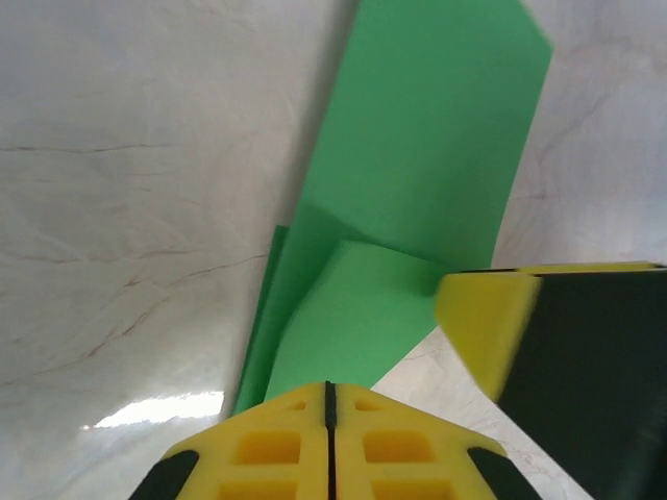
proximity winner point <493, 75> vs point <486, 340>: point <486, 340>
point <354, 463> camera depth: 2.3 in
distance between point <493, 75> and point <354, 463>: 5.8 in
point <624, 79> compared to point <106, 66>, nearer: point <106, 66>
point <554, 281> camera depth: 3.9 in
